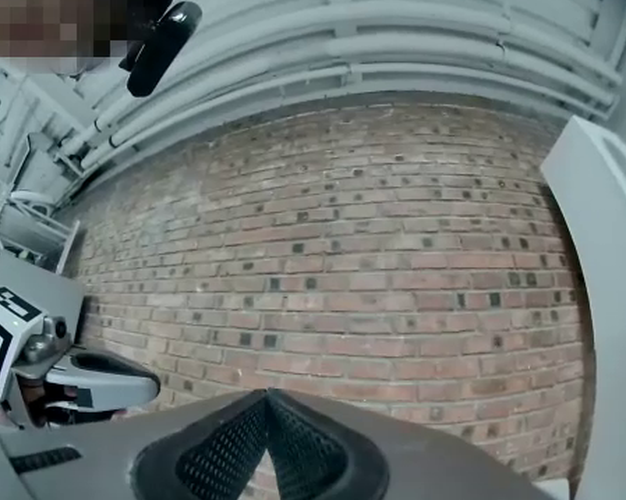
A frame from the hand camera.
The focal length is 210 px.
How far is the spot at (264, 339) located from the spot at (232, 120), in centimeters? Straight line: 131.3 centimeters.
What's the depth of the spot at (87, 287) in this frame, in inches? Maybe 32.3 inches.
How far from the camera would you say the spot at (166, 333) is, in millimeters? Approximately 623 millimeters.
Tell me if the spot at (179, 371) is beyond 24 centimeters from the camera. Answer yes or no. Yes
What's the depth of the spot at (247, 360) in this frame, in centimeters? 55.3 centimeters.
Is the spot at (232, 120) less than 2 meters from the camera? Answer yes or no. Yes
